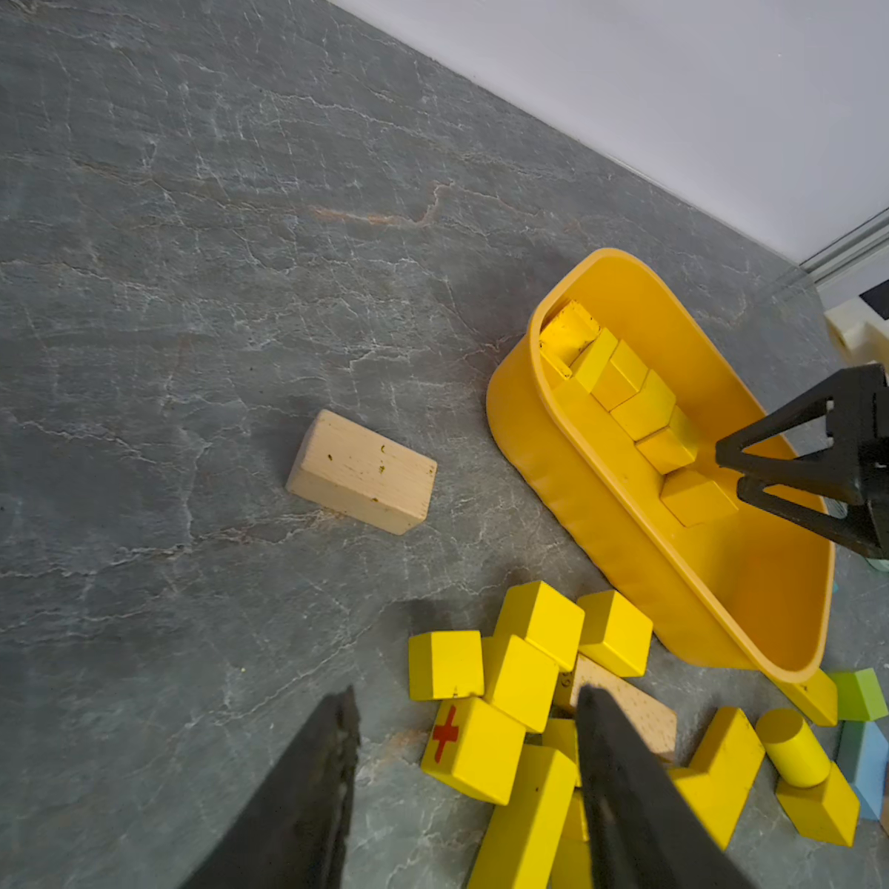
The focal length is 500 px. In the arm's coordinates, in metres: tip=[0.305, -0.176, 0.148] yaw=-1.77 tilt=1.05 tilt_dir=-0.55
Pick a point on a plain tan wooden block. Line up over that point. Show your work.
Plain tan wooden block: at (358, 473)
Spot straight below the gripper: (281, 720)
Gap right in the image ~ 0.011 m
Gap up in the image ~ 0.089 m
Image right, in the arm's axes = (cos(yaw), sin(yaw)) = (cos(-1.77), sin(-1.77)) = (-0.198, -0.980)
Image up, in the arm's axes = (-sin(yaw), cos(yaw)) = (0.980, -0.198)
Move = gap right * image right + gap up * image up = 0.011 * (-0.198, -0.980) + 0.089 * (0.980, -0.198) = (0.085, -0.028) m
Goal = tip + move = (0.305, -0.176) + (0.085, -0.028) = (0.390, -0.204) m
Distance to move = sqrt(0.085**2 + (-0.028)**2) = 0.089 m
Lined up before the move (within 0.02 m)? 0.089 >= 0.02, so no
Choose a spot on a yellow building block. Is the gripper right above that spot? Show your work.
Yellow building block: at (476, 738)
Spot straight below the gripper: (281, 720)
Gap right in the image ~ 0.072 m
Gap up in the image ~ -0.007 m
Image right, in the arm's axes = (cos(yaw), sin(yaw)) = (cos(-1.77), sin(-1.77)) = (-0.198, -0.980)
Image up, in the arm's axes = (-sin(yaw), cos(yaw)) = (0.980, -0.198)
Move = gap right * image right + gap up * image up = 0.072 * (-0.198, -0.980) + (-0.007) * (0.980, -0.198) = (-0.021, -0.069) m
Goal = tip + move = (0.305, -0.176) + (-0.021, -0.069) = (0.284, -0.245) m
Distance to move = sqrt((-0.021)**2 + (-0.069)**2) = 0.072 m
Lined up (within 0.02 m)? 0.072 >= 0.02, so no
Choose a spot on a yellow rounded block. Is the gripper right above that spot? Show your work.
Yellow rounded block: at (783, 730)
Spot straight below the gripper: (281, 720)
Gap right in the image ~ 0.301 m
Gap up in the image ~ -0.007 m
Image right, in the arm's axes = (cos(yaw), sin(yaw)) = (cos(-1.77), sin(-1.77)) = (-0.198, -0.980)
Image up, in the arm's axes = (-sin(yaw), cos(yaw)) = (0.980, -0.198)
Move = gap right * image right + gap up * image up = 0.301 * (-0.198, -0.980) + (-0.007) * (0.980, -0.198) = (-0.066, -0.294) m
Goal = tip + move = (0.305, -0.176) + (-0.066, -0.294) = (0.239, -0.470) m
Distance to move = sqrt((-0.066)**2 + (-0.294)**2) = 0.301 m
Lined up (within 0.02 m)? 0.301 >= 0.02, so no
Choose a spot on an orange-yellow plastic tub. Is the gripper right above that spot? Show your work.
Orange-yellow plastic tub: at (728, 581)
Spot straight below the gripper: (281, 720)
Gap right in the image ~ 0.300 m
Gap up in the image ~ 0.081 m
Image right, in the arm's axes = (cos(yaw), sin(yaw)) = (cos(-1.77), sin(-1.77)) = (-0.198, -0.980)
Image up, in the arm's axes = (-sin(yaw), cos(yaw)) = (0.980, -0.198)
Move = gap right * image right + gap up * image up = 0.300 * (-0.198, -0.980) + 0.081 * (0.980, -0.198) = (0.020, -0.310) m
Goal = tip + move = (0.305, -0.176) + (0.020, -0.310) = (0.325, -0.486) m
Distance to move = sqrt(0.020**2 + (-0.310)**2) = 0.311 m
Lined up (within 0.02 m)? 0.311 >= 0.02, so no
